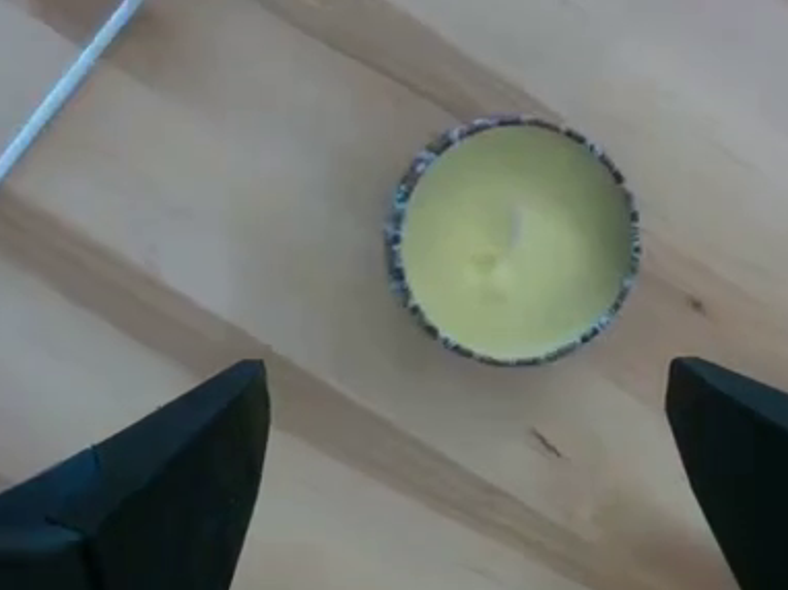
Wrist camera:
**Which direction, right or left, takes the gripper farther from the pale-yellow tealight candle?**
left

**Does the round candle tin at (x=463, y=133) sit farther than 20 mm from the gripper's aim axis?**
Yes

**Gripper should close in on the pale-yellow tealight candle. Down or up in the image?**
up

